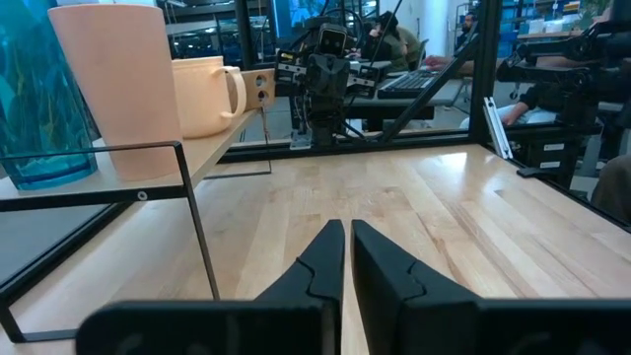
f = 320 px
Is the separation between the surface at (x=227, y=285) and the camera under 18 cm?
No
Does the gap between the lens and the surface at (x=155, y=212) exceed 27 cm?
Yes
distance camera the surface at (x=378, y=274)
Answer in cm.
7.4
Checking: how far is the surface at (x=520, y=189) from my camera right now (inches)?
20.1
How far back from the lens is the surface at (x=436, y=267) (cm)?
35.4
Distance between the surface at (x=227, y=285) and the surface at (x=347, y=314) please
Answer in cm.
14.2
